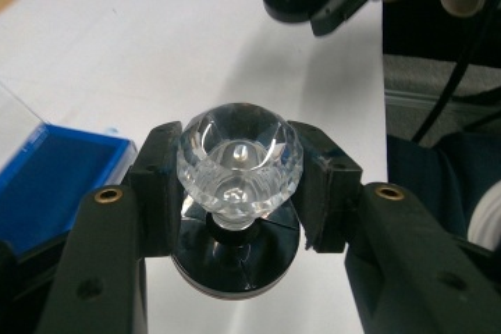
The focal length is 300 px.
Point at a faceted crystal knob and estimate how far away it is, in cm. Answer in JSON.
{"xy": [240, 149], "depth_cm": 8.6}
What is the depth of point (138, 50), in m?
0.340
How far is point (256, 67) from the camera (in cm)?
30.8
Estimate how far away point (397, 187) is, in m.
0.079
